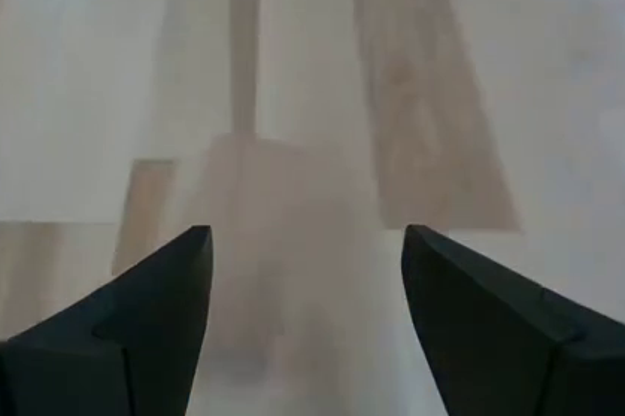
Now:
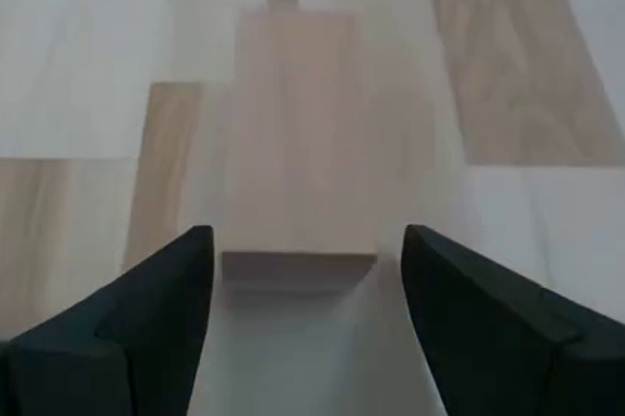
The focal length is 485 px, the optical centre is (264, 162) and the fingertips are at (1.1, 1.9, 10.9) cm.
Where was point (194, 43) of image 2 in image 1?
[169, 128]
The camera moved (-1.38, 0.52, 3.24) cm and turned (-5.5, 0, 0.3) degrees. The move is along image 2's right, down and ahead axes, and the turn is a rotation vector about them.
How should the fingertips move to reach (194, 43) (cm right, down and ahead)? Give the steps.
In image 1: (169, 128)
Lens distortion: small
Without the rotation = (169, 128) rotated by (5.5, 0, -0.3) degrees = (168, 81)
Parallax in y = 81 - 43 = 38 px
Pixels from centre = 81 - 162 = -81 px
Depth = (focal length * move down - pixels from centre * move ahead) / parallax = (485 * 0.52 - (-81) * 3.24) / 38 = (252.2 - (-262.44)) / 38 = 514.64 / 38 = 13.5 cm
Right of the camera = (x - centre x) * depth / focal length = (194 - 264) * 13.5 / 485 = -1.9 cm
Down from the camera = (y - centre y) * depth / focal length = (43 - 162) * 13.5 / 485 = -3.3 cm
From the fingertips = (right, down, depth) - fingertips = (-1.9, -3.3, 13.5) - (1.1, 1.9, 10.9) = (-3.0, -5.2, 2.6) cm
Would closing now pinch that exact spot? no
